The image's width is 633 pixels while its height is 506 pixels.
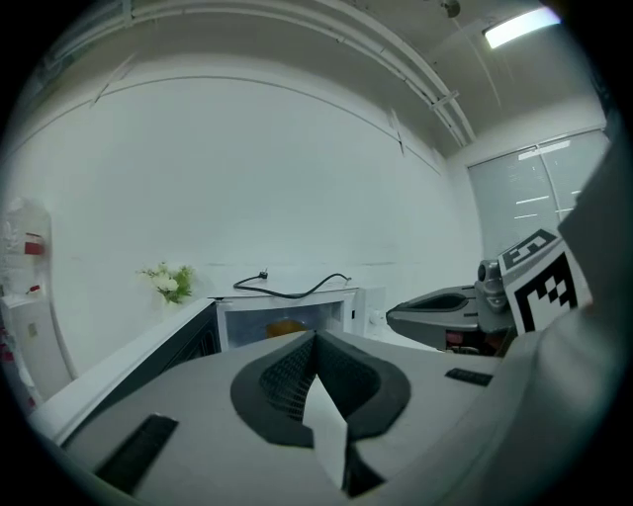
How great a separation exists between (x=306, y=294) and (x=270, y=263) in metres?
0.335

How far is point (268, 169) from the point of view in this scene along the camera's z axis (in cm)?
62.7

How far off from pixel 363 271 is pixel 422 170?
4.464 feet

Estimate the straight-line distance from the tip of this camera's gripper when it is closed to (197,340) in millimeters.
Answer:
189

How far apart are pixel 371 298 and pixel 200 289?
61.0 centimetres

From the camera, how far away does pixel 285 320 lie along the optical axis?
55.0 cm

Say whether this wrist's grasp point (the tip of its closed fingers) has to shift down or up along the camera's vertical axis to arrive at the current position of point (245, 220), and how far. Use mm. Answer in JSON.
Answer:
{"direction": "up", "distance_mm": 184}

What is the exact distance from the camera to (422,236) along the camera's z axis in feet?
3.666

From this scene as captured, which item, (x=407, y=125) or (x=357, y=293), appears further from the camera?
(x=407, y=125)

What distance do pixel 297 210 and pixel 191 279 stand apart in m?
0.514

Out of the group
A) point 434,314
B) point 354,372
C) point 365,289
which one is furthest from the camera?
point 365,289

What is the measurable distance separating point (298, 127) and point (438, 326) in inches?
39.49

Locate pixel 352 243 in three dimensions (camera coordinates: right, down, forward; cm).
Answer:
(19.1, -4.6, 79.5)

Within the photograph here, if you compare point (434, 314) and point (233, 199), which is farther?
point (233, 199)

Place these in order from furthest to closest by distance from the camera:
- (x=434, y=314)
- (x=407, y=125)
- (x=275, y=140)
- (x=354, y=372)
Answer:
(x=407, y=125) > (x=275, y=140) > (x=434, y=314) > (x=354, y=372)

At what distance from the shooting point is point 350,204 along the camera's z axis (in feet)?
2.650

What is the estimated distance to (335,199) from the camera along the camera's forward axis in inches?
30.22

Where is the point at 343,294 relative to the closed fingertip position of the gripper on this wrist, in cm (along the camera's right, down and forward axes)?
(6.2, 5.8, 27.4)

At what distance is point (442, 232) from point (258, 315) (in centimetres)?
181.0

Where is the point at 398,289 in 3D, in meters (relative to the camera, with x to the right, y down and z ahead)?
(0.554, 0.255, 0.939)

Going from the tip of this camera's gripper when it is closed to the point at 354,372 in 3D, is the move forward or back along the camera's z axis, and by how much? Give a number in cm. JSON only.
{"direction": "back", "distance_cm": 4.9}

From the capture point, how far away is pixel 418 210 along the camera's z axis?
112.3 centimetres

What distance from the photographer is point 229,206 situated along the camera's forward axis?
0.554 metres

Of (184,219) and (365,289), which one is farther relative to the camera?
(184,219)

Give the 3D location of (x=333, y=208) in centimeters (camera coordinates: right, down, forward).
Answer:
(8.6, -23.1, 75.9)

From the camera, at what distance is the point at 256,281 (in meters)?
0.535

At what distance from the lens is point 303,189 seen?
0.694m
